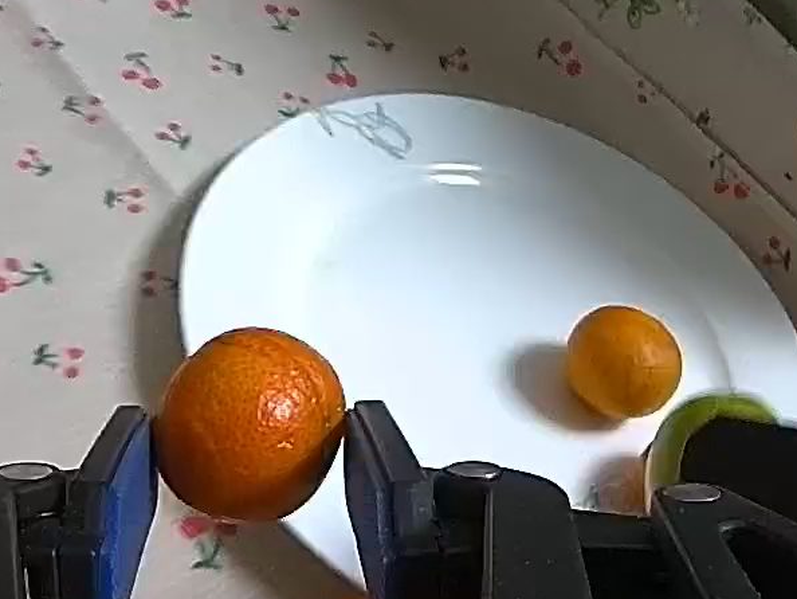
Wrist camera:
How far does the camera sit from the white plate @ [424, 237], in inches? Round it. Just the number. 12
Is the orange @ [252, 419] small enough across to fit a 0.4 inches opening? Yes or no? no
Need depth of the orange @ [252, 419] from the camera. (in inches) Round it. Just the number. 5
